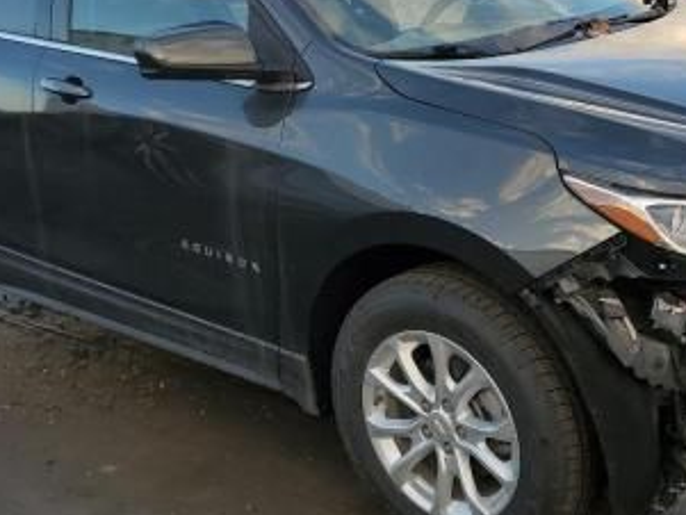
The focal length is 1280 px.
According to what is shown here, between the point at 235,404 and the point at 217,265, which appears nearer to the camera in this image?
the point at 217,265

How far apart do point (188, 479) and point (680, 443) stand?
5.36 ft

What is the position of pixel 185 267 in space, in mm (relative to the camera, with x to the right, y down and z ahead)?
(-473, 30, 3874)

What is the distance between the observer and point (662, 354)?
9.45 ft

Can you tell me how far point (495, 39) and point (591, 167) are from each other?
0.89 meters

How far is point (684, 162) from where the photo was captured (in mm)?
2900

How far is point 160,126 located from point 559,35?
4.01 feet

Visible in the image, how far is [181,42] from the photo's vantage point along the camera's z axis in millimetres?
3507

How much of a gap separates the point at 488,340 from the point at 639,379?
377 millimetres

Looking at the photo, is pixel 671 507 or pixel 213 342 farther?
pixel 213 342

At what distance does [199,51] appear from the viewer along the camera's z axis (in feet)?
11.5

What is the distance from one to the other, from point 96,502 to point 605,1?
2.30m

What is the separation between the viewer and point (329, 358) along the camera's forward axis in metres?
3.66

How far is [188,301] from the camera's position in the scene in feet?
12.9

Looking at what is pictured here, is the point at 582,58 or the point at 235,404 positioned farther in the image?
the point at 235,404

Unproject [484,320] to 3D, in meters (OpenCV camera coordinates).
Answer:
(0.34, 0.15, 3.08)

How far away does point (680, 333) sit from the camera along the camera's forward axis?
2.88 m

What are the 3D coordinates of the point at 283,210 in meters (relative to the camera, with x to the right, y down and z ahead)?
(-0.16, -0.13, 3.49)

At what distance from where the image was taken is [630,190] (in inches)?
114

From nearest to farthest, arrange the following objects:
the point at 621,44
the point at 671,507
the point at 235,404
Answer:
1. the point at 671,507
2. the point at 621,44
3. the point at 235,404

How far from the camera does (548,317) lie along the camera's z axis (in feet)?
9.74

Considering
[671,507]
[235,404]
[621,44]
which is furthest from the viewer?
[235,404]

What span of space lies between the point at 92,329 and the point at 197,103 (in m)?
1.82
